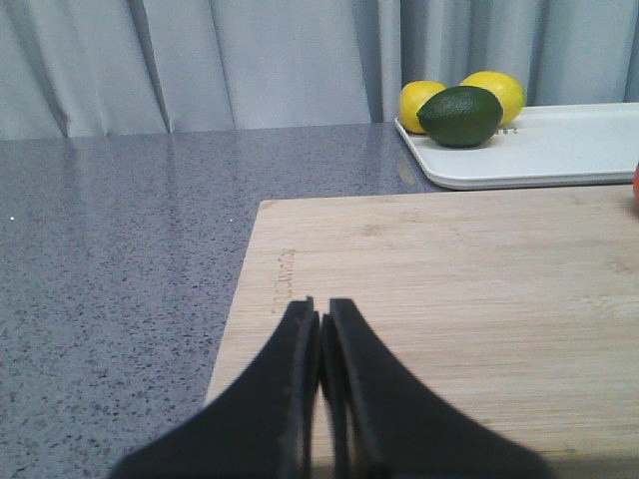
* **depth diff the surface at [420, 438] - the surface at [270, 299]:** -19 centimeters
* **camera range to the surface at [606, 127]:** 58 centimeters
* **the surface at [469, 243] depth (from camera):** 30 centimeters
